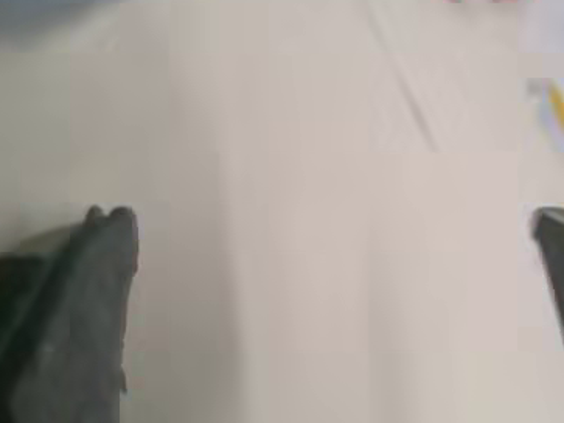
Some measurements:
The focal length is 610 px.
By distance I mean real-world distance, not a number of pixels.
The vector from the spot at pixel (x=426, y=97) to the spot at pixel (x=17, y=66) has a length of 20.1 centimetres.
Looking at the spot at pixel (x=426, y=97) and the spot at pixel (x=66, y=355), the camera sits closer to the spot at pixel (x=66, y=355).
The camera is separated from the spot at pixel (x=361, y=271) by 16.6 centimetres.
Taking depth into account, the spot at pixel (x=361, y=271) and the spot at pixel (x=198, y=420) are 7.7 centimetres apart.
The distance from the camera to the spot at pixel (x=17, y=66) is 9.4 centimetres.
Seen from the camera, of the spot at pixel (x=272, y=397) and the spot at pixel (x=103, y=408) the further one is the spot at pixel (x=272, y=397).
